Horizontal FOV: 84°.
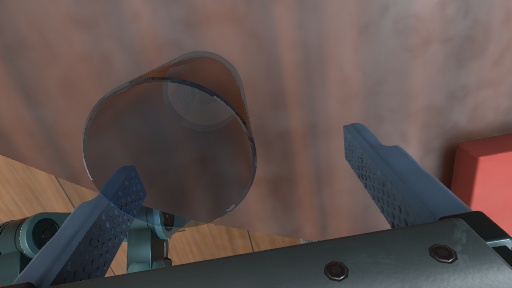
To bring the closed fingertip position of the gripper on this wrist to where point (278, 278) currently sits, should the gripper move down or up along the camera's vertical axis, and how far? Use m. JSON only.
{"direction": "down", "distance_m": 0.018}

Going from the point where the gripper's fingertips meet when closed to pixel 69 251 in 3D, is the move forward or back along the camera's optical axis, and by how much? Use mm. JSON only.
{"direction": "back", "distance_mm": 55}

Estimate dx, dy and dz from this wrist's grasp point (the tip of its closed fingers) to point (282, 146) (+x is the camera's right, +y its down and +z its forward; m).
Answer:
(0.029, -0.007, 0.068)

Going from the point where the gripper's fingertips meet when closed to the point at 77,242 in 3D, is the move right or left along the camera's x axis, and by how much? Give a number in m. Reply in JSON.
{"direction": "left", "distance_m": 0.055}

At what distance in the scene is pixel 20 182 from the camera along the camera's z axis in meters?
1.074

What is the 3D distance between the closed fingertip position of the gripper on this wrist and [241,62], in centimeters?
7.5

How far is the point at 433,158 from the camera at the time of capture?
23.1 centimetres

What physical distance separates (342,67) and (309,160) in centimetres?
7.5

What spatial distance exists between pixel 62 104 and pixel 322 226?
229 millimetres

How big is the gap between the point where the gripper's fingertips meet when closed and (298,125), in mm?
77

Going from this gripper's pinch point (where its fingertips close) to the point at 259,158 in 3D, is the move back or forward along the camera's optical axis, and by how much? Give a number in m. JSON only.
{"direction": "forward", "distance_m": 0.072}

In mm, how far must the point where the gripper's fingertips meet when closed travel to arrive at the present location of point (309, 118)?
81

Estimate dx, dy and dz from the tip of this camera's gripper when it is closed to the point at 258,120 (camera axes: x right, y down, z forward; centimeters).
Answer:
(1.0, -2.7, 5.8)

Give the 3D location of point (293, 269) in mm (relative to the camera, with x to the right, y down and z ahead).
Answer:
(8, 26, 58)

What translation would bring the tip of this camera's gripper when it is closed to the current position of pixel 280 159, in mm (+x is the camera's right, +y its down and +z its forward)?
(28, 3, 73)

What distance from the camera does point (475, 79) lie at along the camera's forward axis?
0.667ft

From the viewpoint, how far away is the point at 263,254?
63mm

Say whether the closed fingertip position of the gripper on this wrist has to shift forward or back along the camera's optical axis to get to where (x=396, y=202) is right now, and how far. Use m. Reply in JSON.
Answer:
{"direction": "back", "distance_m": 0.056}

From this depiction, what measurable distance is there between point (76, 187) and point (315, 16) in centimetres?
119.5

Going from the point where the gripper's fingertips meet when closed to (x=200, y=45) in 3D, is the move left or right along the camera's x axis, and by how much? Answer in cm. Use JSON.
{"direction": "left", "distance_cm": 2.8}
